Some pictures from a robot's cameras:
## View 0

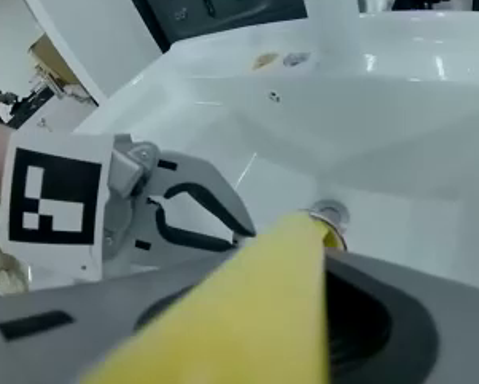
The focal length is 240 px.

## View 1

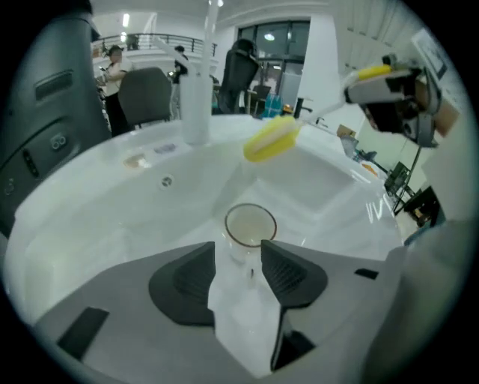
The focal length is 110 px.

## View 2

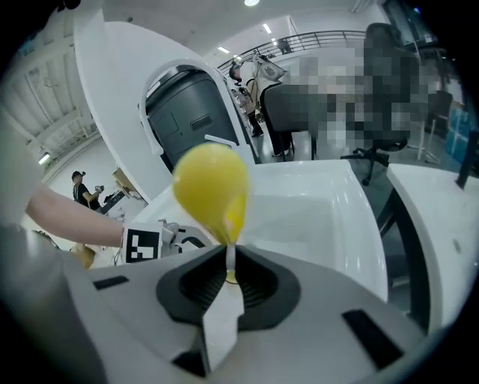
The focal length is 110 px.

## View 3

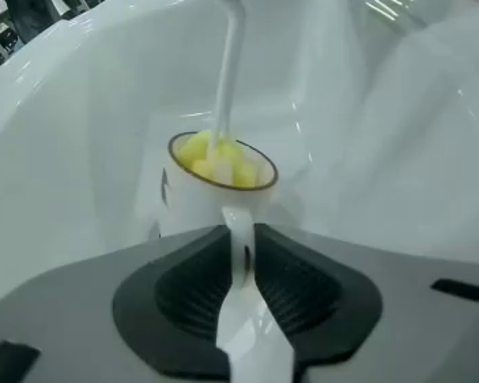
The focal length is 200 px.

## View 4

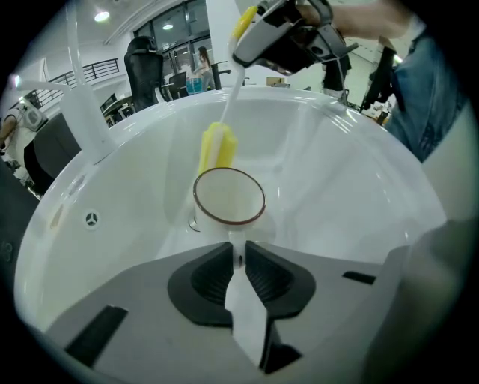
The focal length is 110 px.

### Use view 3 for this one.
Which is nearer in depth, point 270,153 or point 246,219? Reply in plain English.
Looking at point 270,153 and point 246,219, what sits nearer the lens is point 246,219.

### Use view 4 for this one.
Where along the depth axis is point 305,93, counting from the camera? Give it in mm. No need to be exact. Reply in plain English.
The distance from the camera to point 305,93 comes out to 188mm.

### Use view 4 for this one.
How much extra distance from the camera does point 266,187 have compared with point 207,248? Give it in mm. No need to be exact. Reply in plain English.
Point 266,187 is more remote from the camera than point 207,248 by 142mm.

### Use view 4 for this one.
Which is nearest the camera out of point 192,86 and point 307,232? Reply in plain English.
Checking point 192,86 against point 307,232, the one with less depth is point 307,232.

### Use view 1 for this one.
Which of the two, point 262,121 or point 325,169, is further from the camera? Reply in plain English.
Of the pair point 262,121 and point 325,169, the one farther out is point 262,121.

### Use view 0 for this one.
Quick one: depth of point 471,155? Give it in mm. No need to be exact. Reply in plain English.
Point 471,155 is at a depth of 169mm.

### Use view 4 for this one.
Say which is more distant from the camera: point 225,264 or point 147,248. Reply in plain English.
Of point 225,264 and point 147,248, the one with the larger depth is point 147,248.

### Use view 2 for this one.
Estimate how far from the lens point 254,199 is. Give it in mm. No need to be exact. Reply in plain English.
Point 254,199 sits 297mm from the camera.

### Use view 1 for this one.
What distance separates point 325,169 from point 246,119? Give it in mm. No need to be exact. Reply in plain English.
The actual distance between point 325,169 and point 246,119 is close to 291mm.

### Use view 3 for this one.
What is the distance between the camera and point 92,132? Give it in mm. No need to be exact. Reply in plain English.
Point 92,132 has a depth from the camera of 194mm.

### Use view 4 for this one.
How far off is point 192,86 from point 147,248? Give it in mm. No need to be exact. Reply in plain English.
Point 147,248 and point 192,86 sit about 4118mm from each other.

